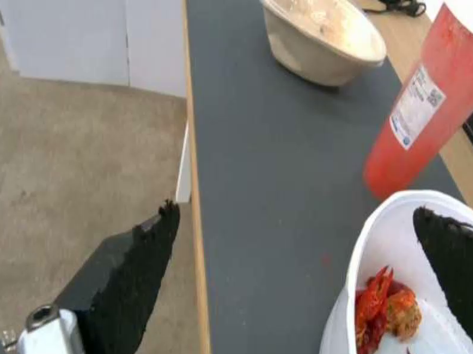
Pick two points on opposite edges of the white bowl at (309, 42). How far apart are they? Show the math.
Physical size ~ 17.5 cm
Edges: (269, 42), (384, 42)
Size in pixels = 384 - 269 = 115 px
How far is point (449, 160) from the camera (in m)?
0.478
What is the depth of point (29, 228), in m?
0.921
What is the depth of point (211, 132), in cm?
33.6
